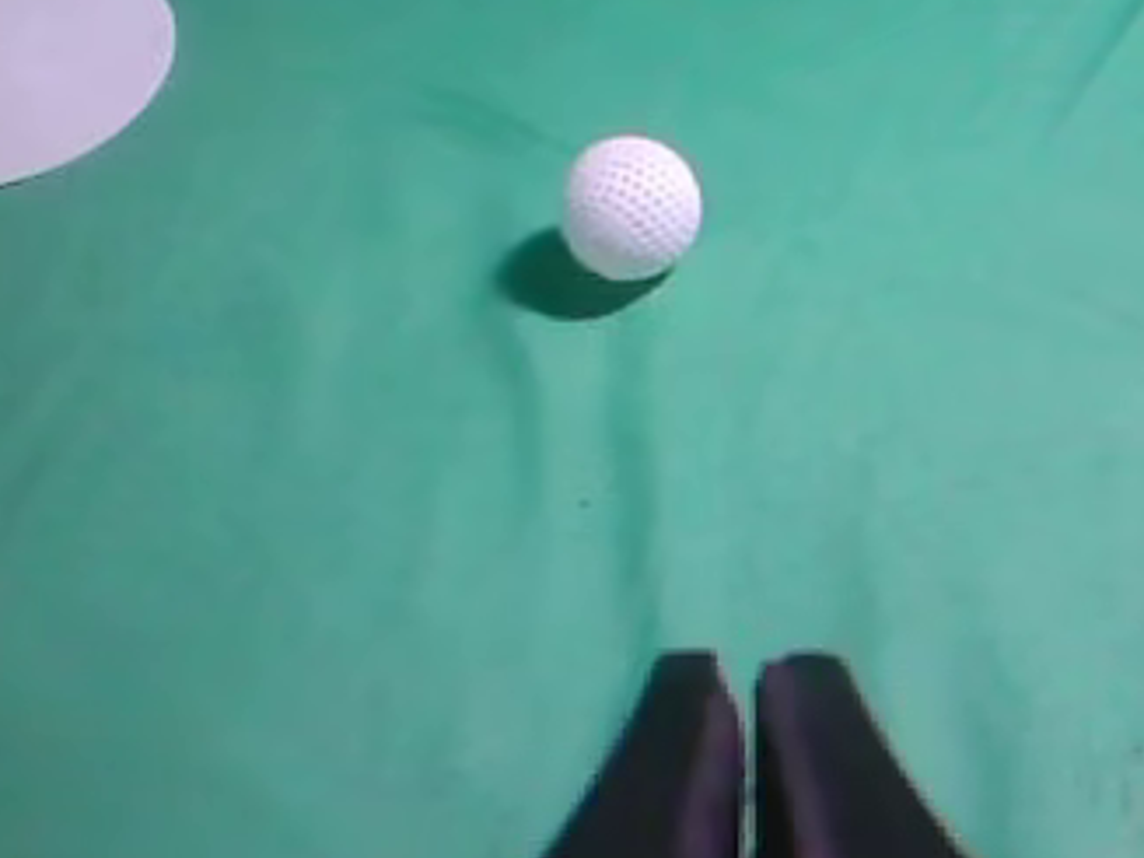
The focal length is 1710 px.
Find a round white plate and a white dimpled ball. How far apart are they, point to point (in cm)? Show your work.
Round white plate: at (19, 64), depth: about 63.4 cm
White dimpled ball: at (634, 190), depth: about 48.0 cm
Difference across the image: about 24.2 cm
Depth difference = 63.4 - 48.0 = 15.4 cm
Distance = sqrt(difference across the image^2 + depth difference^2) = sqrt(24.2^2 + 15.4^2) = 28.7 cm
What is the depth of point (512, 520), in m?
0.444
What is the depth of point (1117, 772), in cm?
36.5
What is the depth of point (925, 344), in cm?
46.4
